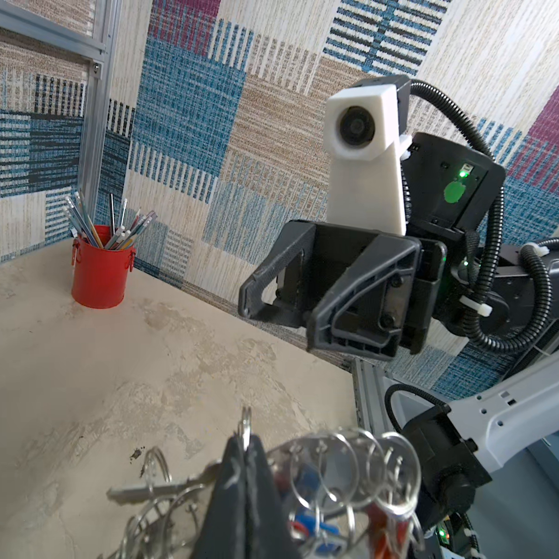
**Question:** How far sideways, vertically and forward or back is the green tag @ <453, 191> from the tool tip?
**Answer:** 15 cm right; 4 cm up; 16 cm forward.

